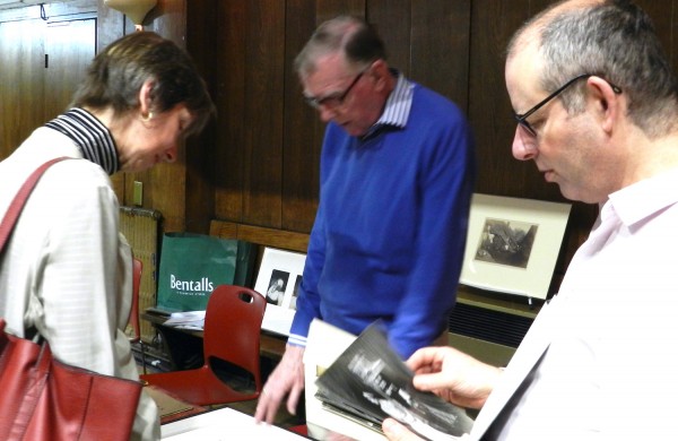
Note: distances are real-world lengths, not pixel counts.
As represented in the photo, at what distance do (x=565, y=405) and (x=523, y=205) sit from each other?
2801 millimetres

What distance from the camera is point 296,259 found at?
192 inches

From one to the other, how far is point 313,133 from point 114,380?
3549 millimetres

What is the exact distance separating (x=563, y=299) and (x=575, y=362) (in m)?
0.18

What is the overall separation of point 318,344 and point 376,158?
538mm

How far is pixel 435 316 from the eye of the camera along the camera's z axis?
6.72ft

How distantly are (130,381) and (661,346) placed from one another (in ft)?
2.96

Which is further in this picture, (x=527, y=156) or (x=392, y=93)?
(x=392, y=93)

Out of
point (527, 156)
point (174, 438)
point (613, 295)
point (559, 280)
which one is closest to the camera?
point (613, 295)

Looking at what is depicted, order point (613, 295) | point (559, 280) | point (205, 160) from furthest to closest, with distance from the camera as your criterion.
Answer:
point (205, 160) → point (559, 280) → point (613, 295)

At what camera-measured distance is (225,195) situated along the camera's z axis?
17.9ft

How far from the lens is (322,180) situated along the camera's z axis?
7.82 ft

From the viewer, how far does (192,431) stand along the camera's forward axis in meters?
2.10

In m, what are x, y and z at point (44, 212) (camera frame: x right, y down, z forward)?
(-0.51, -0.01, 1.45)

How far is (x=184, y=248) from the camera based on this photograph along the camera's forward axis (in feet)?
16.8

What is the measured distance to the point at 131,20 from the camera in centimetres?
555

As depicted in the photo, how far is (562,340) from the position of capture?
1132mm

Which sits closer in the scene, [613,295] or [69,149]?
[613,295]

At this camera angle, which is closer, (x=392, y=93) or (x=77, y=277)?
(x=77, y=277)

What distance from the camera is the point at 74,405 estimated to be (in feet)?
4.80

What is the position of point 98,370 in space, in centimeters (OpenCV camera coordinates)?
(-43, 27, 150)

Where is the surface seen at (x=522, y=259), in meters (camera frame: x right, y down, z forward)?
(0.83, 0.18, 3.77)

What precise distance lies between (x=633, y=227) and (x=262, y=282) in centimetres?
392
